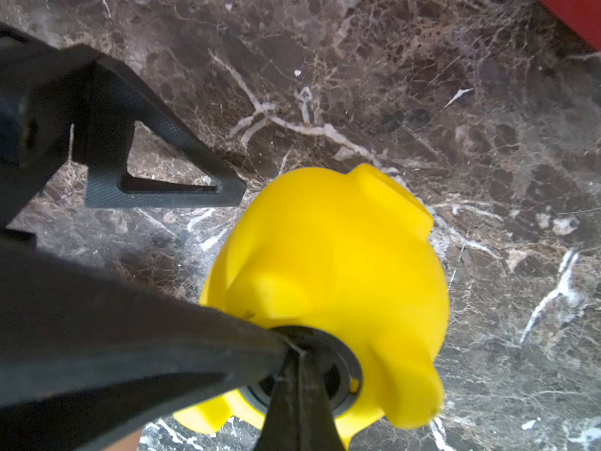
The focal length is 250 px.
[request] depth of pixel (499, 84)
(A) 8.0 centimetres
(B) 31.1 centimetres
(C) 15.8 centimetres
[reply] (C) 15.8 centimetres
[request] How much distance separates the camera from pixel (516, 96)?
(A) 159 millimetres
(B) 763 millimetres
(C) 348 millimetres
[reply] (A) 159 millimetres
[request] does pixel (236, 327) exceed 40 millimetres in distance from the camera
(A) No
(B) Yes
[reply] (B) Yes
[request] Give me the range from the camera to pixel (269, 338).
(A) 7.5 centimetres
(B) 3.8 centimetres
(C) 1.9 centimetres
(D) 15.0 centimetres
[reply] (A) 7.5 centimetres
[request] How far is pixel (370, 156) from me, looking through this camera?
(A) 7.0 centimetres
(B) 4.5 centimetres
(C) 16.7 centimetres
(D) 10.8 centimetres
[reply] (C) 16.7 centimetres
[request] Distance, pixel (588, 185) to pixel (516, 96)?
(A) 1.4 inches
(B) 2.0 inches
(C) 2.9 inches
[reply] (C) 2.9 inches
